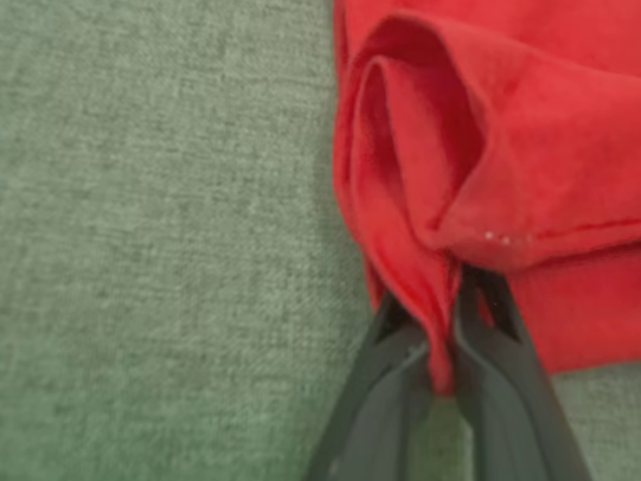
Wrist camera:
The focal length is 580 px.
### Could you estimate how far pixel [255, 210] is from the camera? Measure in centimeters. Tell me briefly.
Relative to the camera, pixel [255, 210] sits at a depth of 10.7 centimeters.

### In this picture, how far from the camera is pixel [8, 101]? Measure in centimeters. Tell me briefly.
In this image, the depth of pixel [8, 101] is roughly 10.9 centimeters.

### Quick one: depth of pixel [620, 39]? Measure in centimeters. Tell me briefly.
The estimated depth of pixel [620, 39] from the camera is 13.2 centimeters.

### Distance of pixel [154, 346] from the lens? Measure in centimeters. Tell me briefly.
The camera is separated from pixel [154, 346] by 9.6 centimeters.

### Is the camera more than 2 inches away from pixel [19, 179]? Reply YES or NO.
YES

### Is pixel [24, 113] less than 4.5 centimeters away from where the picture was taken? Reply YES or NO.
NO

